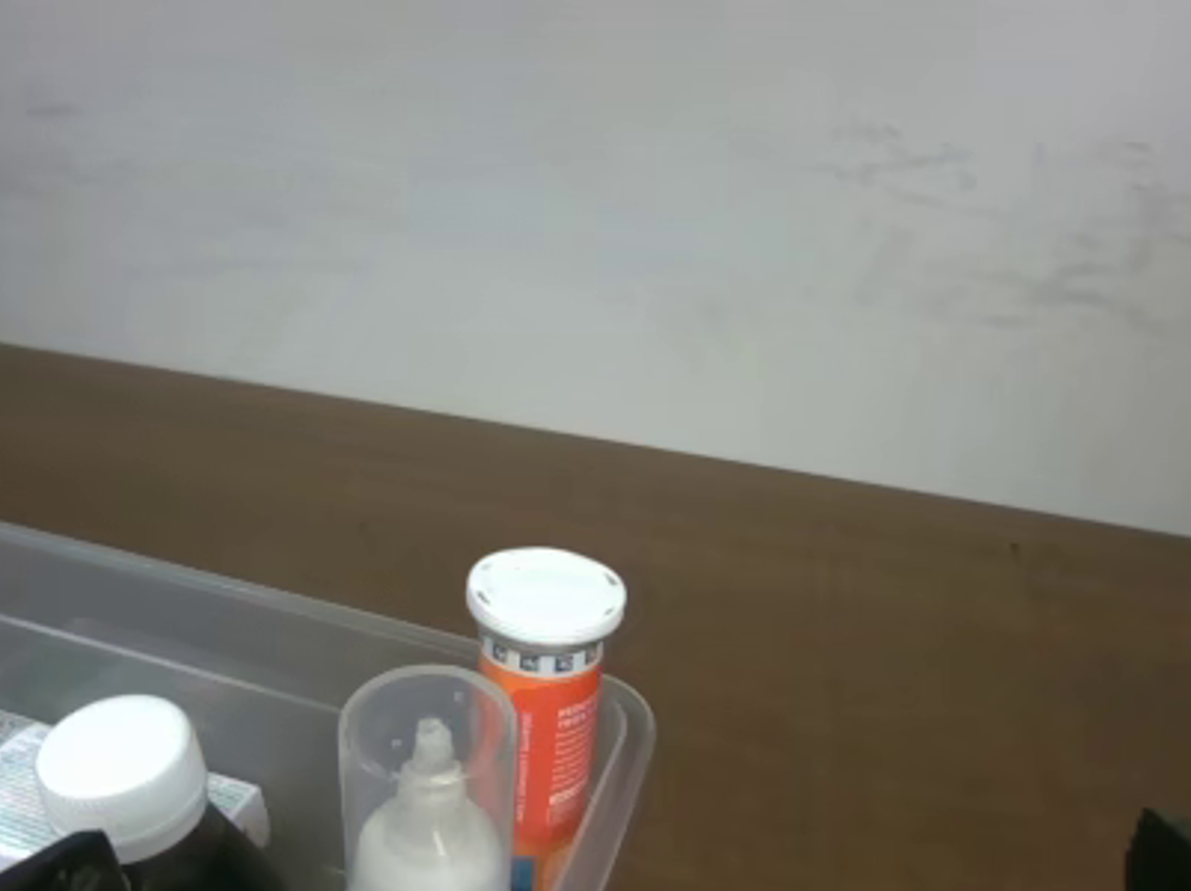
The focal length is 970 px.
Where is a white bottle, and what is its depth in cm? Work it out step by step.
Location: (429, 717)
Opposite edges: (348, 868), (509, 868)
Apparent size = 509 - 348 = 161 px
Physical size: about 2.9 cm
Depth = focal length * physical size / apparent size = 970 * 2.9 / 161 = 17.5 cm
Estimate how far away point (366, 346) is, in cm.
65.6
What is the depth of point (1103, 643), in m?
0.470
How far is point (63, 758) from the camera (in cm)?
18.9
